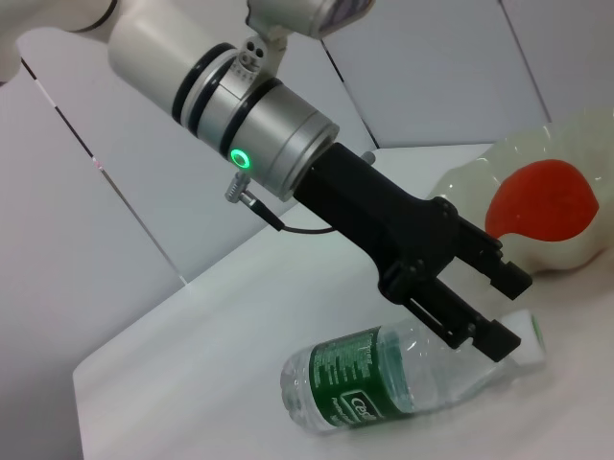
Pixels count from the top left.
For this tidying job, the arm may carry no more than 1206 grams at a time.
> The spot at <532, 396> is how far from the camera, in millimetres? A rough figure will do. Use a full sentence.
The distance from the camera to the spot at <532, 396> is 356 millimetres.
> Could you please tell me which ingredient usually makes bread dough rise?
Yeast
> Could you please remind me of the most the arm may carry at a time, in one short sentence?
The arm may carry no more than 1206 grams at a time.
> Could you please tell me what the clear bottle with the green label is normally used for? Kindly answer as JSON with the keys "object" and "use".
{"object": "bottle", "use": "holding drinking water"}
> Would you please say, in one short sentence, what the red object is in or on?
The red object is in a pale, wavy-edged dish.
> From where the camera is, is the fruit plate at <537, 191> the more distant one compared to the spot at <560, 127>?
nope
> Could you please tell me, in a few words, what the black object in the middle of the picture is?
A two-fingered robot gripper
